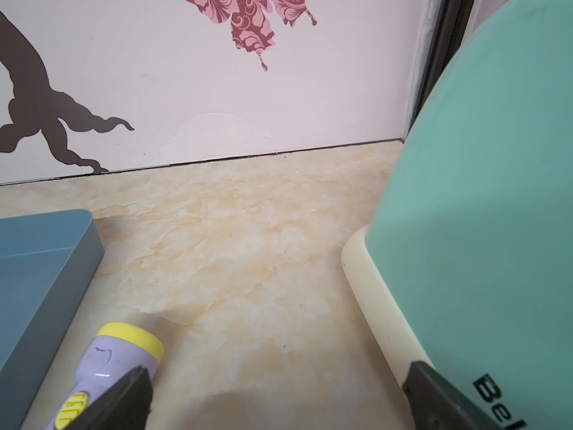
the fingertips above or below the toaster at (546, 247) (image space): below
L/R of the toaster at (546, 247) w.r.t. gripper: right
